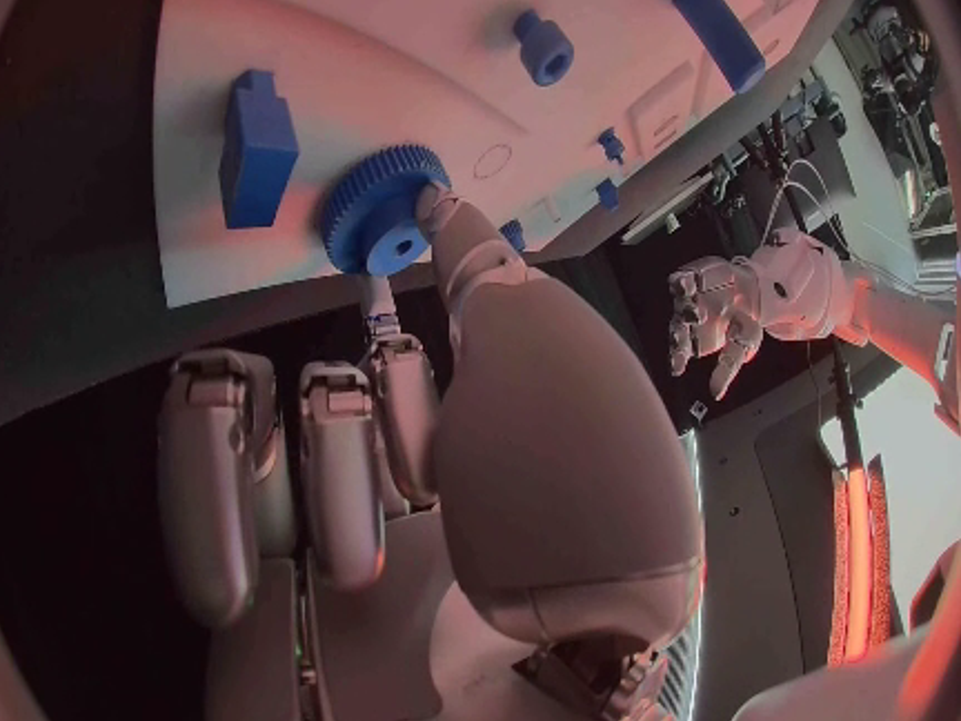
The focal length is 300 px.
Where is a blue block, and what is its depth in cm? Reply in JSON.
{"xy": [259, 145], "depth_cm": 4.9}
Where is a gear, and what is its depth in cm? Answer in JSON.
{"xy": [388, 212], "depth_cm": 11.5}
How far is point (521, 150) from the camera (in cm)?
15.3
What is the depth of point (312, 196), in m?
0.107
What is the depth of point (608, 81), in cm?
12.1
